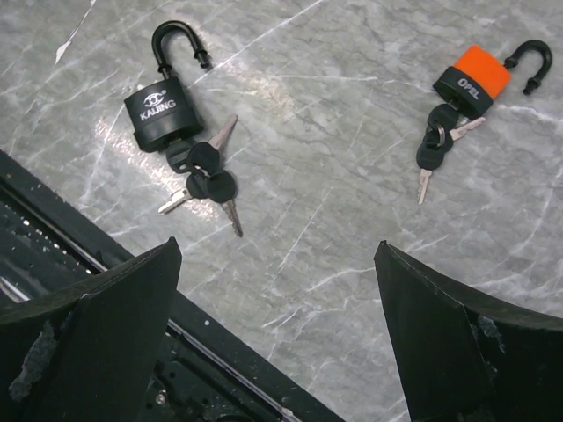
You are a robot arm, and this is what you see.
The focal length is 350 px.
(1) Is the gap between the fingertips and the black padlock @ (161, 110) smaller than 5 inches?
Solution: no
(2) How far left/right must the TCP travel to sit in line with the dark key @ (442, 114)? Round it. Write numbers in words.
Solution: right: five inches
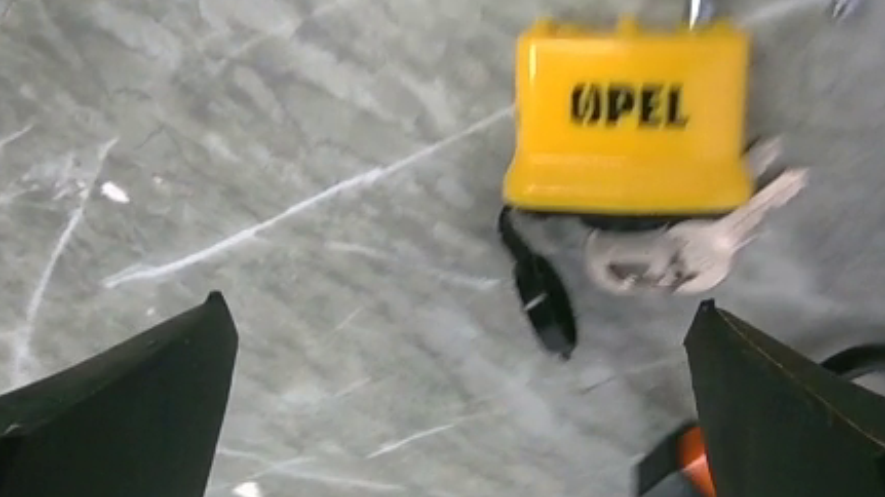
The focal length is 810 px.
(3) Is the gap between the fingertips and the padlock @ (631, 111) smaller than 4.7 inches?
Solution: yes
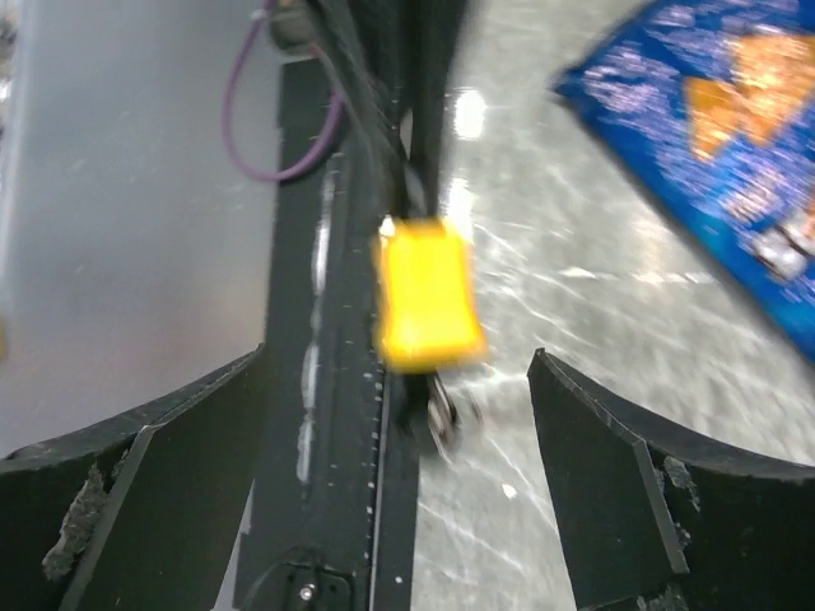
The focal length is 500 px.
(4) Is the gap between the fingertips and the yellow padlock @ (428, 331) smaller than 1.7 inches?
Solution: yes
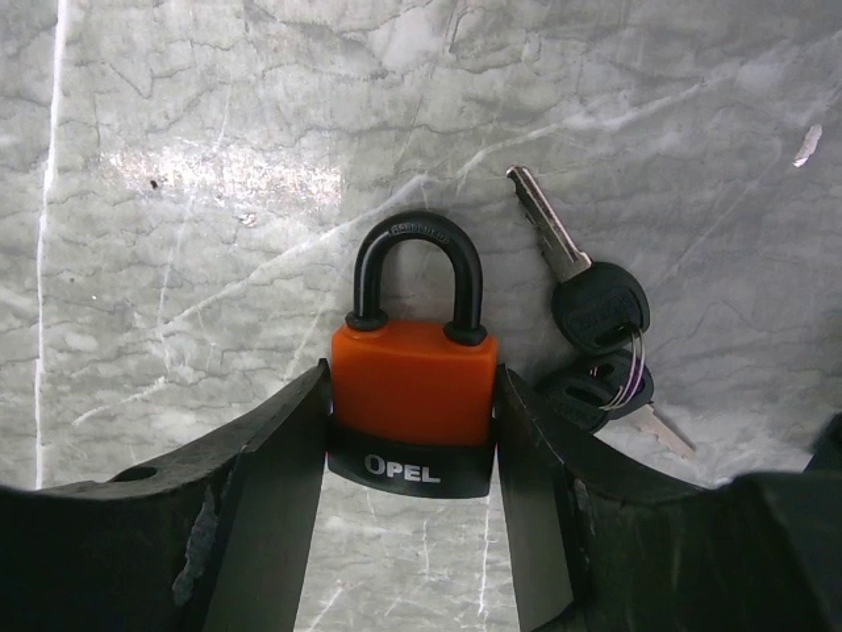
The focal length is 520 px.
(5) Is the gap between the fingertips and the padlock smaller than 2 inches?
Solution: yes
